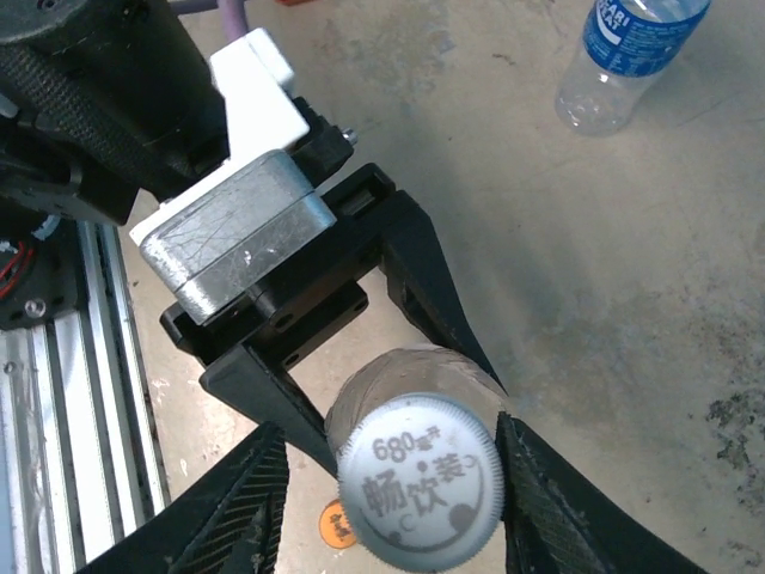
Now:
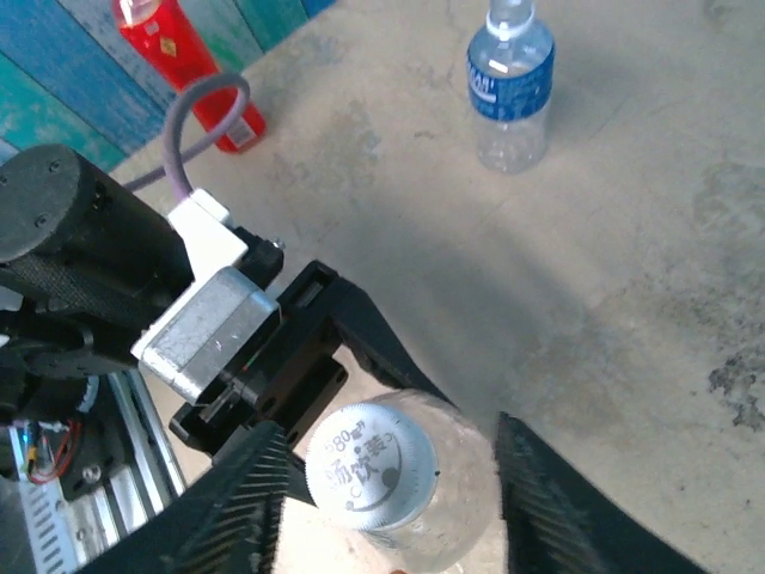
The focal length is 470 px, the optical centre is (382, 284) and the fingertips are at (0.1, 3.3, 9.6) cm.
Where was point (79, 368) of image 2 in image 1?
[57, 206]
